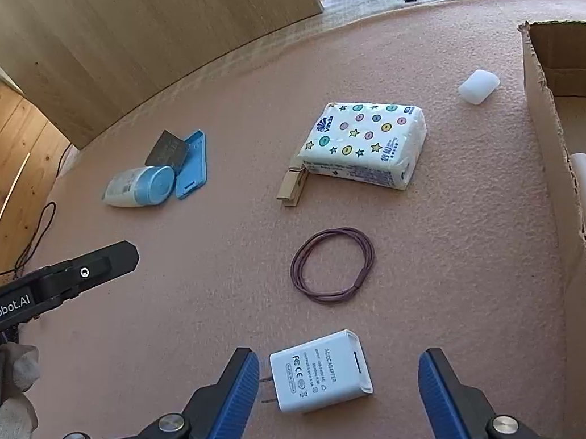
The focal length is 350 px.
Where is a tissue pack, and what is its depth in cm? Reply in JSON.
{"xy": [364, 144], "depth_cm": 20.5}
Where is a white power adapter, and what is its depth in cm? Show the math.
Pixel: (321, 371)
Edges: (310, 341), (328, 405)
Span in the image = √((328 − 310)² + (405 − 341)²) = 66 px
Real span ≈ 3.4 cm
Depth = focal length × real span / span in the image = 350 × 3.4 / 66 = 18.0 cm
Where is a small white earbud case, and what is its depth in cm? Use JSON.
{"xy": [478, 86], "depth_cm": 21.1}
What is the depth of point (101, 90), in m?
0.435
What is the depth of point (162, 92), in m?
0.453
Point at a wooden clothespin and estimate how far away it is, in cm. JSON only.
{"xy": [294, 189], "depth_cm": 23.9}
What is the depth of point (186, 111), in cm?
38.0
